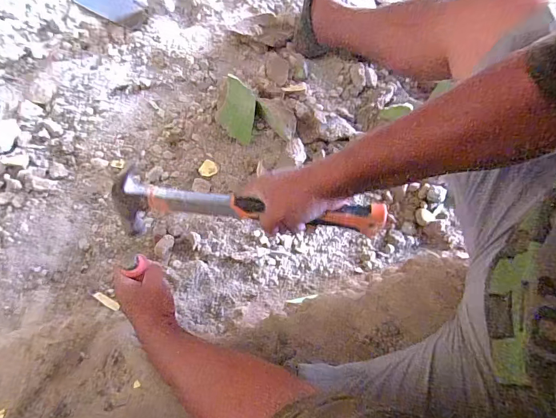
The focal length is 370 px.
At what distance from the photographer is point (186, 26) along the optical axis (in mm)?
888

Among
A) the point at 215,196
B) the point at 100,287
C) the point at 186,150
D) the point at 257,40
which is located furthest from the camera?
the point at 257,40

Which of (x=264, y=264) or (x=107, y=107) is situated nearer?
(x=264, y=264)

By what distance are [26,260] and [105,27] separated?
577 mm

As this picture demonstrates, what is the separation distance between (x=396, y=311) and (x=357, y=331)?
66 mm

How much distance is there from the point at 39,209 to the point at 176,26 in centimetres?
52.8

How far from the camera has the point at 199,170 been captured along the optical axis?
732 millimetres

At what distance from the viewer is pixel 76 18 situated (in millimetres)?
873

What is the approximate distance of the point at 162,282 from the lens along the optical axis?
655 millimetres

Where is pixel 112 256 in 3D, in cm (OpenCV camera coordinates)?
(-30.9, 8.8, 66.6)

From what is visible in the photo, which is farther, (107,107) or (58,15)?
(58,15)

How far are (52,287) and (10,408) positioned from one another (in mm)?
227

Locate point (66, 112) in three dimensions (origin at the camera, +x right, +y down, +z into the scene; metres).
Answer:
(-0.462, -0.211, 0.772)

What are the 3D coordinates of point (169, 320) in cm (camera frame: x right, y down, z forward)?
(-13.8, 14.1, 45.9)

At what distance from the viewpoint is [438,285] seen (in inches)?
22.41

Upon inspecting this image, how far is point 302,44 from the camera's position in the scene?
0.849 m

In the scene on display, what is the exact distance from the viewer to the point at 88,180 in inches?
28.56

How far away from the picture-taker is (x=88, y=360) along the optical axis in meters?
0.517

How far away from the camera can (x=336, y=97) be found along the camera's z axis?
808 millimetres

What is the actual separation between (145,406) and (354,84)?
2.344ft

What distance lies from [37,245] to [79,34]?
0.531 metres

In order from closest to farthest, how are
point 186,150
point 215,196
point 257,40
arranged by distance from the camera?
point 215,196 < point 186,150 < point 257,40

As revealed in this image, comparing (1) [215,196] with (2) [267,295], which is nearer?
(1) [215,196]
